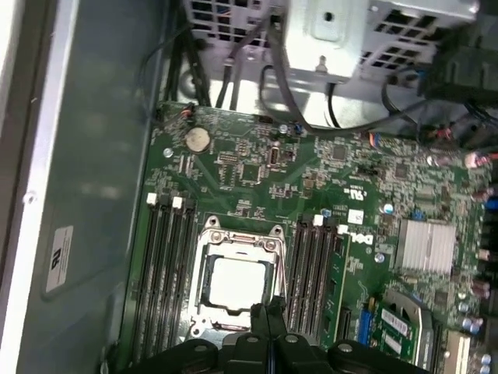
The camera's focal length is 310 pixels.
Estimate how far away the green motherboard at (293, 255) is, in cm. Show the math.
Real span: about 30.1 cm
Opposite edges: (135, 233), (471, 281)
Span in pixels = sqrt((471 - 135)^2 + (281 - 233)^2) = 339 px
Distance from the camera = focal length * real span / span in pixels = 310 * 30.1 / 339 = 27.5 cm
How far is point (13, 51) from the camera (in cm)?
11.1
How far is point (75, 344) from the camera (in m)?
0.185
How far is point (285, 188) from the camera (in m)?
0.269
